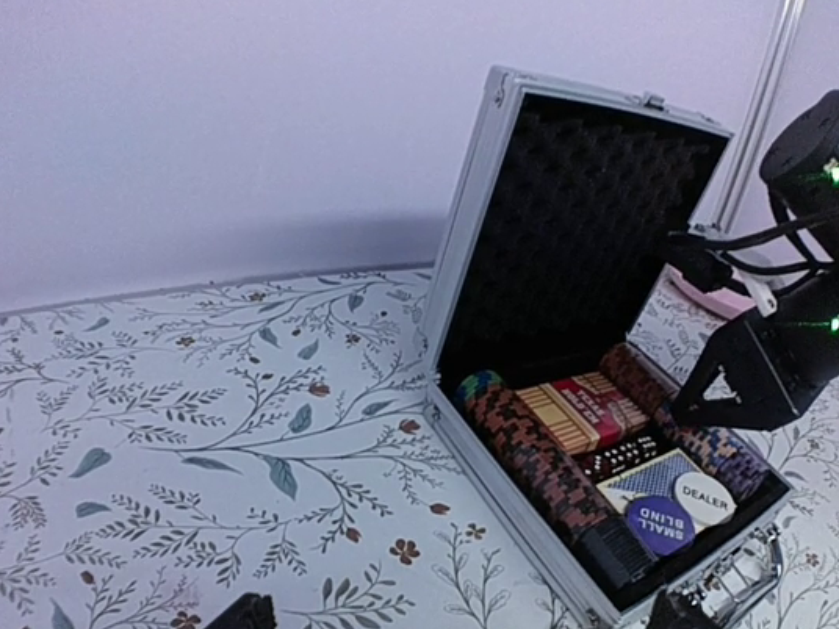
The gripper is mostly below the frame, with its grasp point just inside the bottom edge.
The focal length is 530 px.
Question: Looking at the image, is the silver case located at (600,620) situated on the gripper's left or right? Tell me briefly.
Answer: For the silver case, it's right.

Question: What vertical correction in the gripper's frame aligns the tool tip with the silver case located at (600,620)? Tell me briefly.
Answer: Go 0.142 m down.

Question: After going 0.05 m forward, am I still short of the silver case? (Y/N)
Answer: Y

